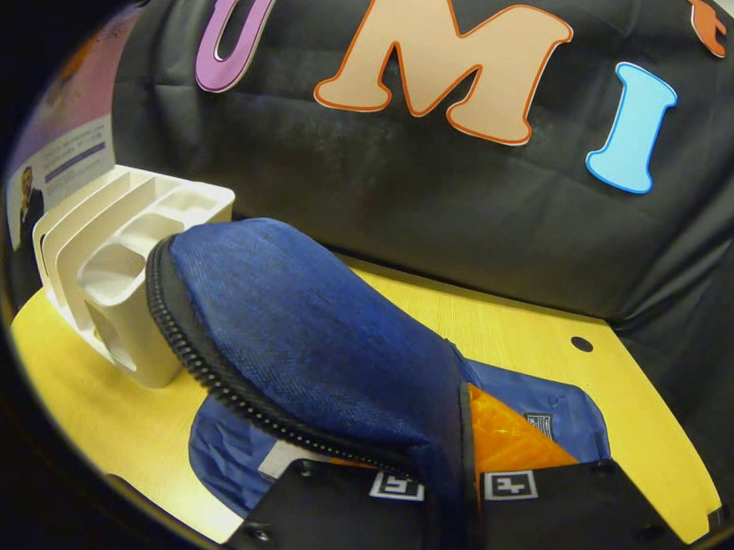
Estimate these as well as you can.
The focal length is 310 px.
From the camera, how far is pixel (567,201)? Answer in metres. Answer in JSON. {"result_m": 0.426}
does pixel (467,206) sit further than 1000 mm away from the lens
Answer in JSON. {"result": false}
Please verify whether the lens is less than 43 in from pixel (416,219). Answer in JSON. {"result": true}
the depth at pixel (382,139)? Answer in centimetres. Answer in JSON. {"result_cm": 43.9}
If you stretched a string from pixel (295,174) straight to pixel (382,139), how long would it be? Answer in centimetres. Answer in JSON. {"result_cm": 16.8}
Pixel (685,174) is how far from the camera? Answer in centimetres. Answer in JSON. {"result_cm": 31.8}
